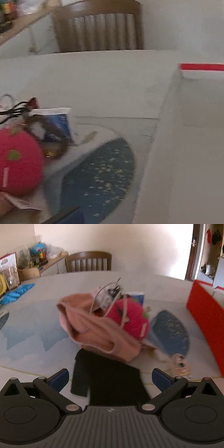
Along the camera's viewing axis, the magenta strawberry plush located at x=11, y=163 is 36.9 centimeters out.
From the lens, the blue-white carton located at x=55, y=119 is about 48.2 centimeters away.
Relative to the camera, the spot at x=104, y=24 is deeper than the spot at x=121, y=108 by 86.9 centimeters.
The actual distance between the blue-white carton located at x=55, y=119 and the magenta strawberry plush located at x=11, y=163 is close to 13.0 centimeters.
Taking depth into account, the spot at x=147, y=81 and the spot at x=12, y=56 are 75.2 centimeters apart.
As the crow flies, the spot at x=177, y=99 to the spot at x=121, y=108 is 17.1 centimeters.
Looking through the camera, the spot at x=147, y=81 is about 62.7 centimeters away.
